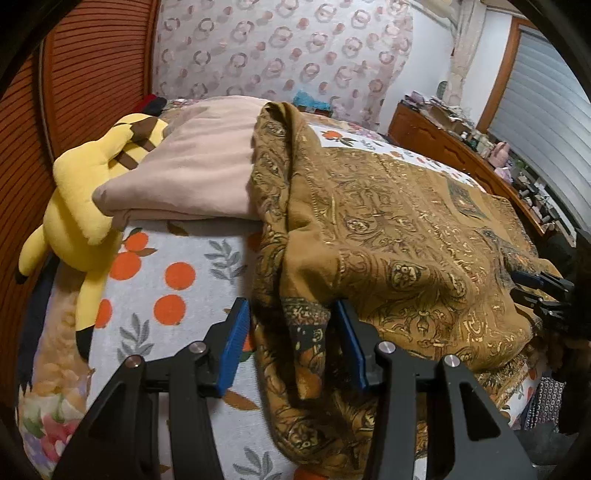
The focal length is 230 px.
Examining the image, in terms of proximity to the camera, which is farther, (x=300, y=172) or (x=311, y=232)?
(x=300, y=172)

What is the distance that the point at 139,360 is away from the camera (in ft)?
0.204

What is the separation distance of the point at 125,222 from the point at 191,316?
102 millimetres

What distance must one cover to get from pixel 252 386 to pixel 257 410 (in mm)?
13

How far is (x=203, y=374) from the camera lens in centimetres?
6.4

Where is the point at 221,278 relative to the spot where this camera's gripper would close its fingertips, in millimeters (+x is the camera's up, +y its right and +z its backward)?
(14, -44, -4)

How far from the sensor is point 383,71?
1.530 meters

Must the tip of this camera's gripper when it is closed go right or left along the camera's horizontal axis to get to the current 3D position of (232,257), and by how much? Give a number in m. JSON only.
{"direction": "left", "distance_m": 0.040}

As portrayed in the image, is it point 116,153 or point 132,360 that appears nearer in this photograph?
point 132,360

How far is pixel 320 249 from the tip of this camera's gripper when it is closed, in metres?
0.041

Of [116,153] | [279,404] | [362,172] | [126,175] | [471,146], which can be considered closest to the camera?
[279,404]

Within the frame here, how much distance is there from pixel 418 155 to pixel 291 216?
419 mm

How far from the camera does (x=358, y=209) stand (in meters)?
0.178

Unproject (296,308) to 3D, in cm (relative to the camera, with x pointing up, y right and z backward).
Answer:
(-2.8, 0.1, -9.8)

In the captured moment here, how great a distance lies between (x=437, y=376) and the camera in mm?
60

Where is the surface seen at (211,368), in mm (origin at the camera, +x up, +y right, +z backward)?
(-43, -29, -68)

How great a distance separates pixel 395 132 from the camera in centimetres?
197.0

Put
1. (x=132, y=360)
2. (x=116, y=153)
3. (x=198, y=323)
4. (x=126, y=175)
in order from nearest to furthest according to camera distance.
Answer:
(x=132, y=360) → (x=198, y=323) → (x=126, y=175) → (x=116, y=153)

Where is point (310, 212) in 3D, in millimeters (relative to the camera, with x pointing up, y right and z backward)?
(21, 11, -141)

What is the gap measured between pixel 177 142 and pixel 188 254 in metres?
0.127

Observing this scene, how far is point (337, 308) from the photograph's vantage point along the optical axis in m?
0.103

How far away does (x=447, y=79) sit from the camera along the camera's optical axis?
1347 mm

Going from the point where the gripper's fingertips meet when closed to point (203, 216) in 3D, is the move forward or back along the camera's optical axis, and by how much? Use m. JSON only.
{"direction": "forward", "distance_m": 0.025}

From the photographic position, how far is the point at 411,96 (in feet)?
5.424

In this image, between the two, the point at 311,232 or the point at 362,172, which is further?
the point at 362,172

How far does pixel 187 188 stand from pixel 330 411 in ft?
0.528

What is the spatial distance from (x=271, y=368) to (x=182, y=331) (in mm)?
51
